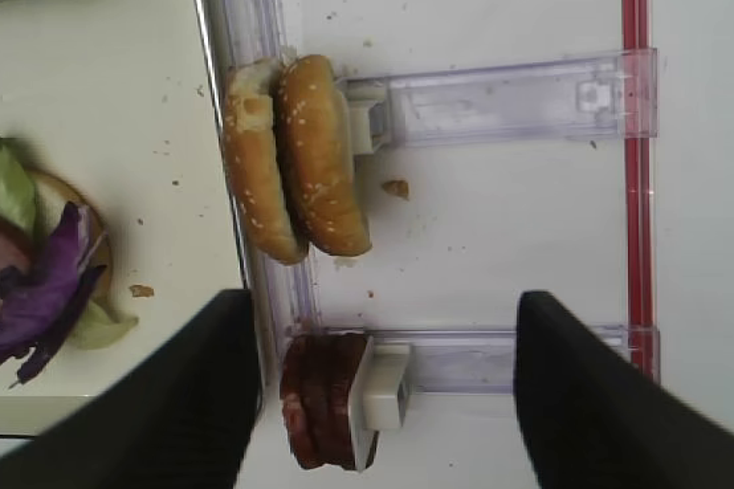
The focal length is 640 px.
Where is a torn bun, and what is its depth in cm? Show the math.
Position in the image: (312, 129)
Edge pixels: (301, 58), (334, 254)
Size in pixels = √((334 − 301)² + (254 − 58)²) = 199 px
True size ≈ 7.6 cm
Distance = focal length × true size / size in pixels = 640 × 7.6 / 199 = 24.4 cm
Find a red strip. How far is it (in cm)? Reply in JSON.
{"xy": [641, 272], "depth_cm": 30.2}
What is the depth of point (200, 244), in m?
0.335
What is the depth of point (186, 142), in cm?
32.3
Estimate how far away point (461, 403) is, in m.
0.334
